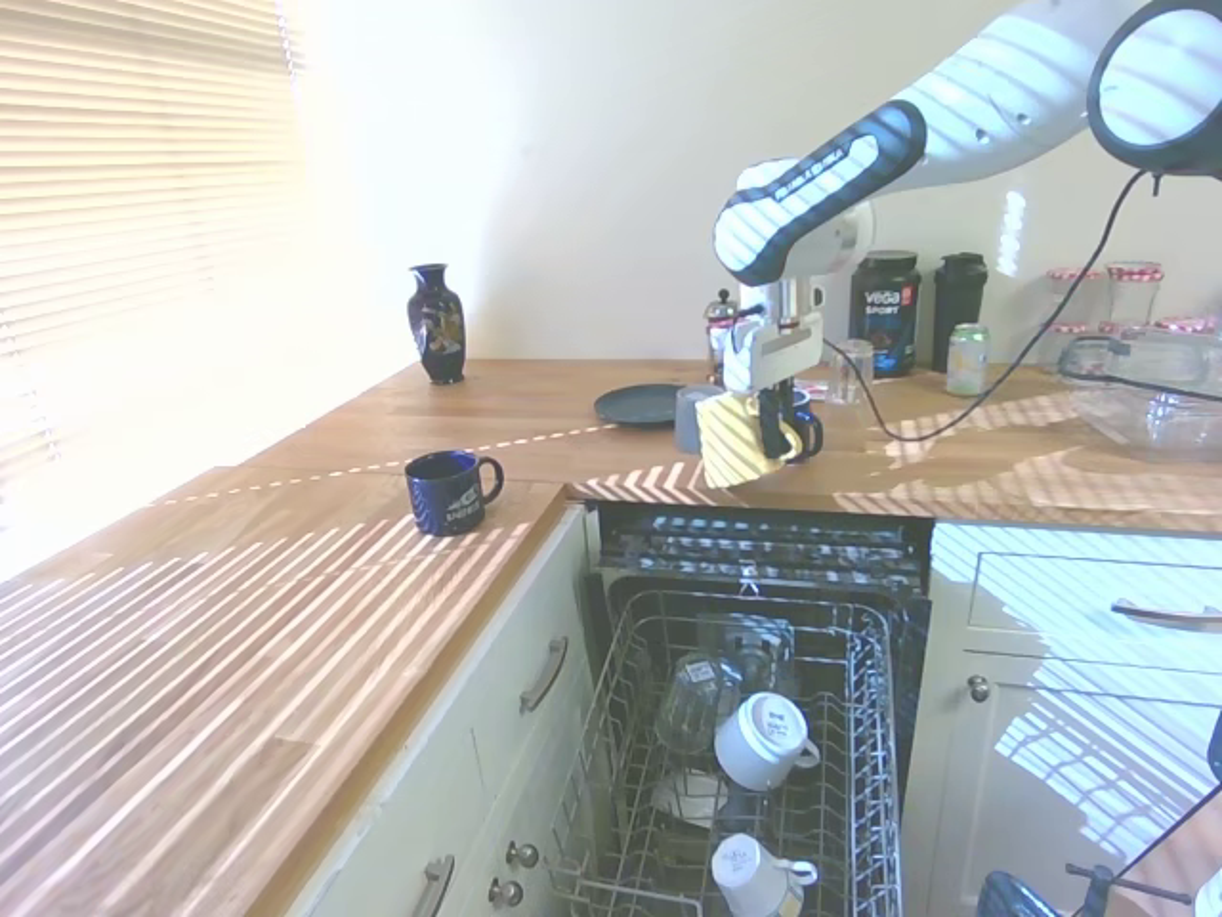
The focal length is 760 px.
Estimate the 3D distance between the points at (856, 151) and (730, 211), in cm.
15.2
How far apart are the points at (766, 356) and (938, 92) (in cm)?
35.3
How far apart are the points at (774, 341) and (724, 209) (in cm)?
19.8
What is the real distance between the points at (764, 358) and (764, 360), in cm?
0.2
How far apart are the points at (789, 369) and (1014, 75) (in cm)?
43.8
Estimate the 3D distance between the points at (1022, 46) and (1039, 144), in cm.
8.0
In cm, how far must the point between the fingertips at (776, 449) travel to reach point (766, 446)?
1.6
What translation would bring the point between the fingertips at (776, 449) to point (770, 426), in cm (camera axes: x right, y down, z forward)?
-1.2, -2.9, -2.4
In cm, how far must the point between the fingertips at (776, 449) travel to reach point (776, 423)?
4.7
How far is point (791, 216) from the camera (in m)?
0.712
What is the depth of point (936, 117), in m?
0.604
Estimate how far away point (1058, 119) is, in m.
0.559
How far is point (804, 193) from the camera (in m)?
0.694
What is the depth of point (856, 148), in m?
0.645
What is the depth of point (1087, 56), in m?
0.517
